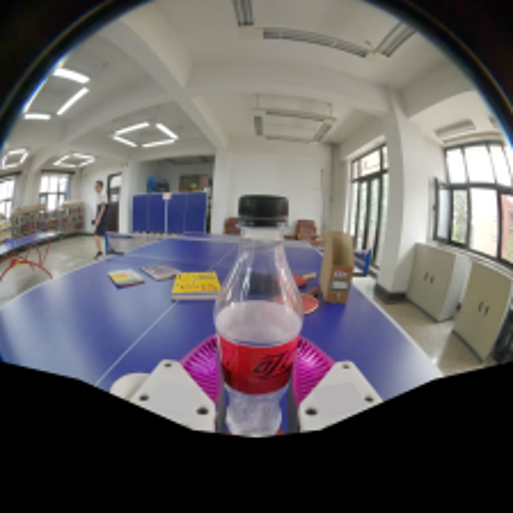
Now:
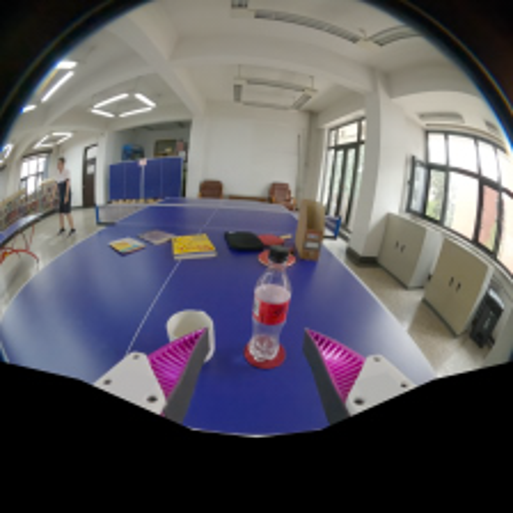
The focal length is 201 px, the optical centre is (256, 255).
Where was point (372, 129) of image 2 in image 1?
[393, 154]
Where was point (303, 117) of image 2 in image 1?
[325, 150]
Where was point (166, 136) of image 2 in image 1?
[190, 170]
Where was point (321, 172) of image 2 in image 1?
[346, 207]
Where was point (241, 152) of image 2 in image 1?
[265, 188]
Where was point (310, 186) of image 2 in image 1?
[336, 223]
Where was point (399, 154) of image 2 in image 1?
[422, 178]
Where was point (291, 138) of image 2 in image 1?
[315, 173]
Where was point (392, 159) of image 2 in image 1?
[416, 184]
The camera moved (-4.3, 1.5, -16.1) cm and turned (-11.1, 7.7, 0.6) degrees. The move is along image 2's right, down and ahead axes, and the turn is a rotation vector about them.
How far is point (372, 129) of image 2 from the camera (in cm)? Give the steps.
In image 1: (393, 154)
Lens distortion: too large to triangulate
Depth by eye ≈ 237.5 cm
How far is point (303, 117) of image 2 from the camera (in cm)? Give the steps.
In image 1: (325, 150)
Lens distortion: too large to triangulate
Depth by eye ≈ 546.3 cm
